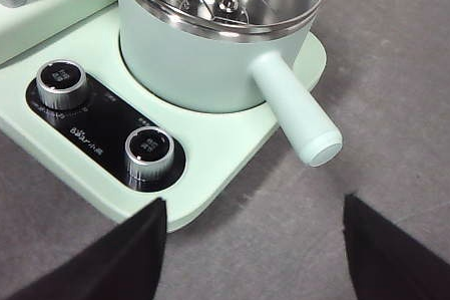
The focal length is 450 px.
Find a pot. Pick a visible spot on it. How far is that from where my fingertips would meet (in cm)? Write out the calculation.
Where the fingertips would meet: at (258, 211), depth ≈ 12.3 cm
Pot: at (209, 63), depth ≈ 31.7 cm
Forward = object depth − fingertip depth = 31.7 − 12.3 = 19.4 cm
Right of the fingertips ≈ -3.2 cm
Down from the fingertips ≈ -5.7 cm
Distance = √(forward² + right² + down²) = √(19.4² + (-3.2)² + (-5.7)²) = 20.5 cm
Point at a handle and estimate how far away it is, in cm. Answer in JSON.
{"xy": [314, 136], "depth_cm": 28.5}
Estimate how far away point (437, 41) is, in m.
0.588
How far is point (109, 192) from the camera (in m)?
0.301
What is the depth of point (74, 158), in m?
0.310
